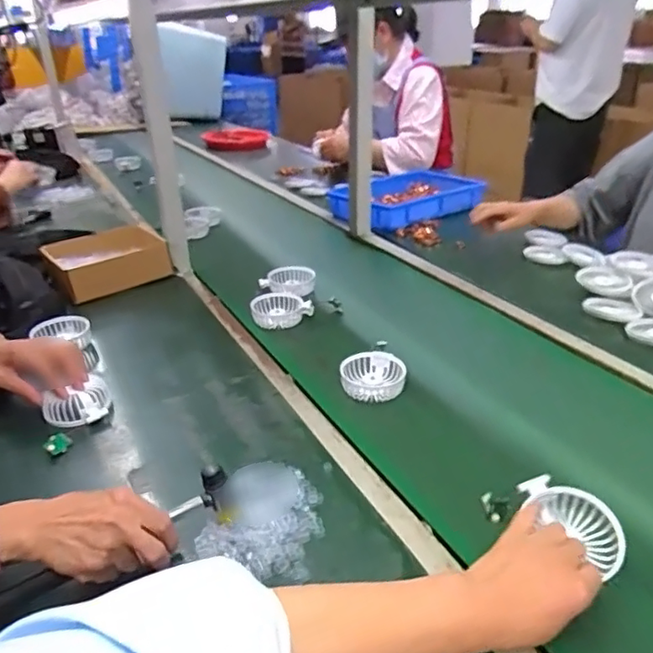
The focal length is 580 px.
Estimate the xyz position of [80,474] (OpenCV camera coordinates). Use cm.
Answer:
(-29.1, 17.6, 66.1)

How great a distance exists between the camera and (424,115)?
5.670ft

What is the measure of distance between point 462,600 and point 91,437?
513mm

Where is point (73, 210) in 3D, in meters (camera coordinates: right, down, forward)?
(-0.752, -0.340, 1.698)

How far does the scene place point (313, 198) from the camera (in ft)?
5.548

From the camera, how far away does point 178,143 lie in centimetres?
267.2

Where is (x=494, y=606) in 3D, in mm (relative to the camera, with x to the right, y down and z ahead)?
(125, 210, 424)

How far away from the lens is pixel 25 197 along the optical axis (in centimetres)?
180.7

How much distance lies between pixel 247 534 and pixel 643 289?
2.635ft

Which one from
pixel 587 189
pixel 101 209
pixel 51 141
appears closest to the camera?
pixel 587 189

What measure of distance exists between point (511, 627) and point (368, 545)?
164mm

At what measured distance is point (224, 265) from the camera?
4.494 ft

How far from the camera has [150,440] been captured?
0.718m

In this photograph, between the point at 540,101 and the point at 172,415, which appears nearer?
the point at 172,415

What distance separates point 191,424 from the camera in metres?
0.738

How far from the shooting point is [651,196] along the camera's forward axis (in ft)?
4.165

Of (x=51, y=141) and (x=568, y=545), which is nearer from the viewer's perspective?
(x=568, y=545)

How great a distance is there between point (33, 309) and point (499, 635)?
37.64 inches

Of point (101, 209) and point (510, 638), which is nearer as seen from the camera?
point (510, 638)

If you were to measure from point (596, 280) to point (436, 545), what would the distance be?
2.193 feet

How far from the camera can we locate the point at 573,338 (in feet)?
2.975

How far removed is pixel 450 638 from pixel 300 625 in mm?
120

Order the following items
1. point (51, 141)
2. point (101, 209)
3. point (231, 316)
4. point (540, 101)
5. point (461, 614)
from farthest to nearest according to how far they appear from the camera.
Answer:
point (540, 101)
point (51, 141)
point (101, 209)
point (231, 316)
point (461, 614)
